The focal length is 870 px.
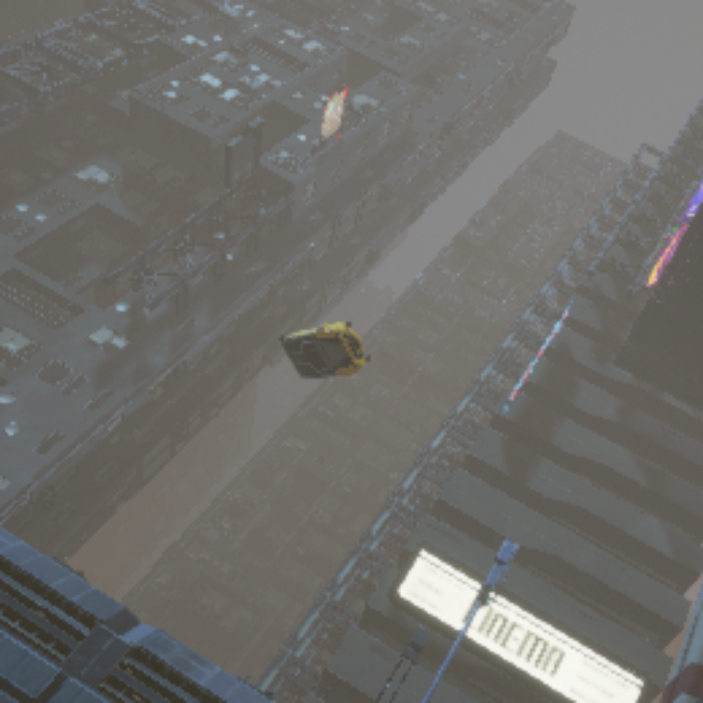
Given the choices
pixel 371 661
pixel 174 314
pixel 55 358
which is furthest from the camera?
pixel 174 314

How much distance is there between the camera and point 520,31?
74867 mm

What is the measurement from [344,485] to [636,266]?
102 feet

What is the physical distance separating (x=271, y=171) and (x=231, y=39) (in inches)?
535

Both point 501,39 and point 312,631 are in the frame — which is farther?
point 501,39

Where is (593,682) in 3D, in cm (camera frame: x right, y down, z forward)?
(961, 1293, 3320)

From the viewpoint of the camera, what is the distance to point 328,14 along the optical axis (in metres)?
71.0

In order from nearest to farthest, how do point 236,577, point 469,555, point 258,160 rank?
point 469,555, point 258,160, point 236,577

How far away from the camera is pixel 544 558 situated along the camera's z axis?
1486 inches

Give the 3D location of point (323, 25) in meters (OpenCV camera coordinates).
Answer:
(-1.86, -26.14, 69.51)

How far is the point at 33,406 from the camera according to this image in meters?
42.4

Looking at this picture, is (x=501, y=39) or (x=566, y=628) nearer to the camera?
(x=566, y=628)

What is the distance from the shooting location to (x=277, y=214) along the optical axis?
175 feet

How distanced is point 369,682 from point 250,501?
122 feet

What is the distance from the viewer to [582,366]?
4533cm

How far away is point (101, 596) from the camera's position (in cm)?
2288

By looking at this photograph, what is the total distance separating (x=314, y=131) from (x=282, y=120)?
320 centimetres

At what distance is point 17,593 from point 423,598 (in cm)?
1709

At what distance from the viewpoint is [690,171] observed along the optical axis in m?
60.3

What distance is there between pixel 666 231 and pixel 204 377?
2893 cm

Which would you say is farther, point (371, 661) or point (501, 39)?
point (501, 39)

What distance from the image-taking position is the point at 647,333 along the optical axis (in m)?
42.3

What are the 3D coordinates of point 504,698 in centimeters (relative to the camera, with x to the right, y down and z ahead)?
(627, 1379, 3438)
